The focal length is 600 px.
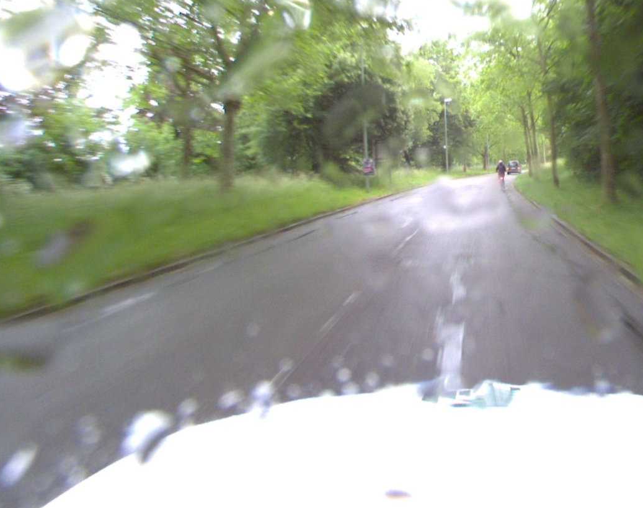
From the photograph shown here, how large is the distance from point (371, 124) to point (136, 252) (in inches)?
1067

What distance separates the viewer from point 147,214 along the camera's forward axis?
57.4ft

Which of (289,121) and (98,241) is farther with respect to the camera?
(289,121)

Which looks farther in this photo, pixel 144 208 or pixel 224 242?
pixel 144 208

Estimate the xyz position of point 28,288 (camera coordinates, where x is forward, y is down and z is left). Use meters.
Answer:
(8.62, 0.33, 3.43)

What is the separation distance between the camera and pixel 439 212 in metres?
19.2

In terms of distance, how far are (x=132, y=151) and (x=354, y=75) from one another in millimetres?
17240

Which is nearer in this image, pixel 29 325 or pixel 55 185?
pixel 29 325

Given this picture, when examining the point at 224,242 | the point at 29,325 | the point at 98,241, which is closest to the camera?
the point at 29,325

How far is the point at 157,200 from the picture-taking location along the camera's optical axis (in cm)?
1730

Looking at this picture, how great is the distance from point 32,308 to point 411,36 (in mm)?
14163

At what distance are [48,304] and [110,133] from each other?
3515cm

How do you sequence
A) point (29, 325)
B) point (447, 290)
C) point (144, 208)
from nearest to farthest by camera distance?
point (447, 290) < point (29, 325) < point (144, 208)

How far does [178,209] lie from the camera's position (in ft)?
60.3

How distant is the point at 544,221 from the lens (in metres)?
15.1

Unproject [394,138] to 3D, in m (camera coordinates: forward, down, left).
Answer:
(39.95, -7.59, -5.06)

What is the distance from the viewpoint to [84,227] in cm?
1427

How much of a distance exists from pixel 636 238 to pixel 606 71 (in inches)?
400

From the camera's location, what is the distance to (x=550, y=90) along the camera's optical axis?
23.2 m

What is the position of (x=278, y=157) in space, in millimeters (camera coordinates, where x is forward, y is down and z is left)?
(37412, -5798, 2285)

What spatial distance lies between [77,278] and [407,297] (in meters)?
4.56

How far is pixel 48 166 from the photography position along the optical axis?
117ft

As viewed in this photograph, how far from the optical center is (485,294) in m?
7.03
